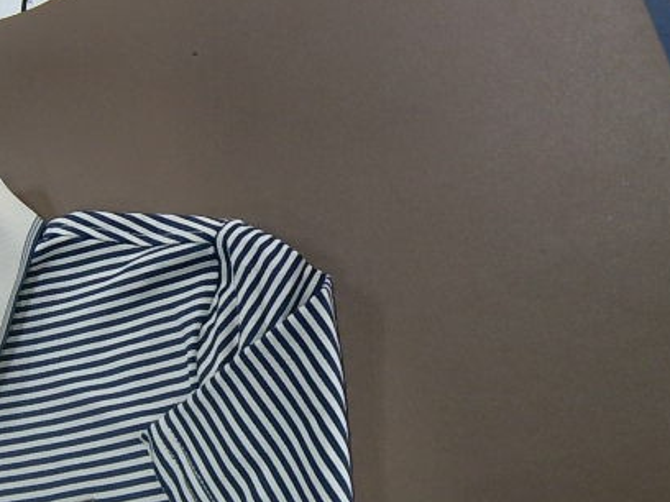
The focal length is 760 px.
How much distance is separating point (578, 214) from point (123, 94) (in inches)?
9.76

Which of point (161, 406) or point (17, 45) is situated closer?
point (161, 406)

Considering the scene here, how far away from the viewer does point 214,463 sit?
1.120 ft

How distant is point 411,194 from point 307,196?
51mm

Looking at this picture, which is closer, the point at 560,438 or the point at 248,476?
the point at 560,438

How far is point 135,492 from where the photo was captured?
351mm

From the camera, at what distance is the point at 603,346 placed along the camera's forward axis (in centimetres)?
30.5

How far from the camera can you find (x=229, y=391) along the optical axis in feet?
1.132

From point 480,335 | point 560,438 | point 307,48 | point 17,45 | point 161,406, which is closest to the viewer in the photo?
point 560,438

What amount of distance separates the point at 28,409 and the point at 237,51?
21.5 centimetres

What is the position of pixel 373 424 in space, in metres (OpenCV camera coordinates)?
(0.017, 0.075, 0.326)

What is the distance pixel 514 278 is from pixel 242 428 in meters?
0.138

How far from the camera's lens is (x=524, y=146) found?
0.336 meters

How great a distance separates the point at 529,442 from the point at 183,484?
156 millimetres

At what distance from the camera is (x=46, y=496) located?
365 mm

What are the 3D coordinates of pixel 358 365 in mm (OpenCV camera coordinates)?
(10, 51, 336)

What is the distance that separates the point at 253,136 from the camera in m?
0.383

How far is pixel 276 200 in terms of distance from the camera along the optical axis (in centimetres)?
37.1

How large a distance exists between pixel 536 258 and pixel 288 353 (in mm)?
115

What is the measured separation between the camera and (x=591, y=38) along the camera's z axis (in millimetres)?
339

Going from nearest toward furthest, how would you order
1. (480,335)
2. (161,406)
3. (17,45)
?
(480,335)
(161,406)
(17,45)

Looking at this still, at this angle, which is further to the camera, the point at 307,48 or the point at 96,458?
the point at 307,48

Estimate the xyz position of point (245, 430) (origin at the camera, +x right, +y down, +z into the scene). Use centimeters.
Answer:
(-4.1, 8.2, 34.1)
